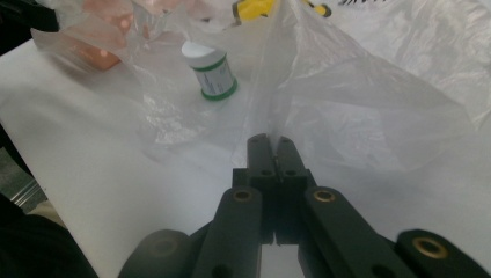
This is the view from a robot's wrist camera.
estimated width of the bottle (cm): 3
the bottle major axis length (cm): 5
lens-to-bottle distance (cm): 23
